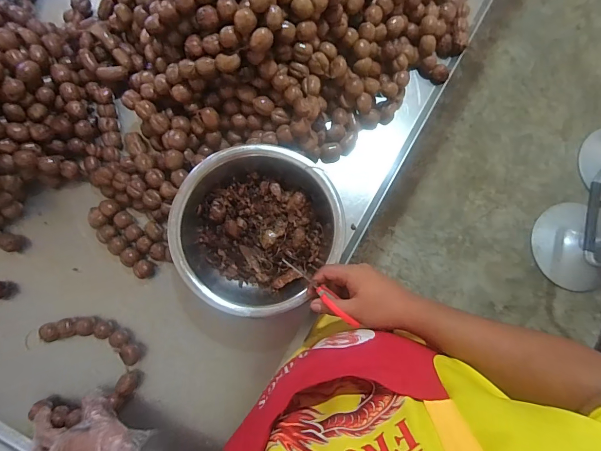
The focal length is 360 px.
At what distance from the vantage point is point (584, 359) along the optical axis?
40.3cm

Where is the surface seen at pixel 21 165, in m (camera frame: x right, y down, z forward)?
(-0.494, -0.107, 0.651)

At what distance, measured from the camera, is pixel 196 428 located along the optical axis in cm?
65.3

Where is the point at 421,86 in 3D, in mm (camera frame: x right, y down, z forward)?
(258, -296, 773)

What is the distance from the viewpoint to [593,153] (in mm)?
1593

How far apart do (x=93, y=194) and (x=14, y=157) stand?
0.13m

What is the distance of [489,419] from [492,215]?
142.1cm

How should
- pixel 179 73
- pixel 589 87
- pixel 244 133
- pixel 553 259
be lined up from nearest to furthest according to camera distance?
pixel 179 73 → pixel 244 133 → pixel 553 259 → pixel 589 87

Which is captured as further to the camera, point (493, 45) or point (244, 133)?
point (493, 45)

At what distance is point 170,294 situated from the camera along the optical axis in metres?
0.69

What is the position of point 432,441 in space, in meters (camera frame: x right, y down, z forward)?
(0.099, 0.162, 0.272)

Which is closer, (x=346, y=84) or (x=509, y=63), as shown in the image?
(x=346, y=84)

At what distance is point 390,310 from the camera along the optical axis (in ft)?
1.68

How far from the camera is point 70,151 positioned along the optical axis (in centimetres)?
68.3

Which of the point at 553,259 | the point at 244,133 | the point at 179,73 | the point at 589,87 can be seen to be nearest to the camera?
the point at 179,73

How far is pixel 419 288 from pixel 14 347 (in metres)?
1.28

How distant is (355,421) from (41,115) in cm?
72.3

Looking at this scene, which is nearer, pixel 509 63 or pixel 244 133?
pixel 244 133

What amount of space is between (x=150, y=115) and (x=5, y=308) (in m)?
0.42

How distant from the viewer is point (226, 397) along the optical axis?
68.9 centimetres

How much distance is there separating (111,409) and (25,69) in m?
0.60

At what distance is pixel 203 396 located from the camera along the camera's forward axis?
67.1 cm

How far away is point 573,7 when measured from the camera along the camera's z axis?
5.626ft
